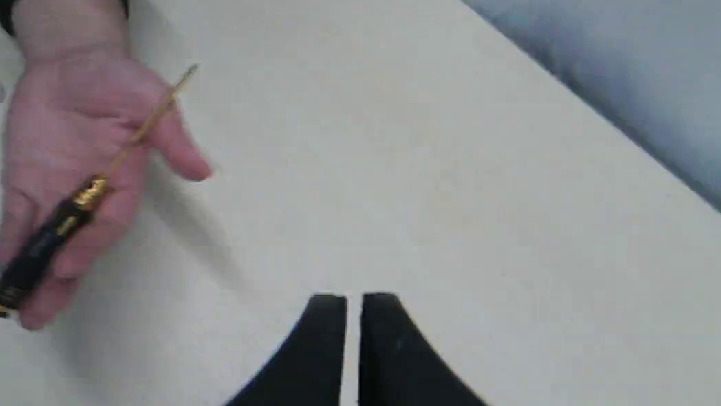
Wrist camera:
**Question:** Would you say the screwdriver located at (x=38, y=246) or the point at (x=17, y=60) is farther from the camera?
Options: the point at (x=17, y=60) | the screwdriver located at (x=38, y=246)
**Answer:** the point at (x=17, y=60)

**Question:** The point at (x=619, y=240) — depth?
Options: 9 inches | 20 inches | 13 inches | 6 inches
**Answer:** 20 inches

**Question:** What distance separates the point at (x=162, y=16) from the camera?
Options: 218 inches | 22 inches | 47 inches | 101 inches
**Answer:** 22 inches

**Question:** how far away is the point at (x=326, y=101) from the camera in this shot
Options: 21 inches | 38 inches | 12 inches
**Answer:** 21 inches

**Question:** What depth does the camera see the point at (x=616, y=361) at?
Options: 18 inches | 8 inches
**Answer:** 18 inches

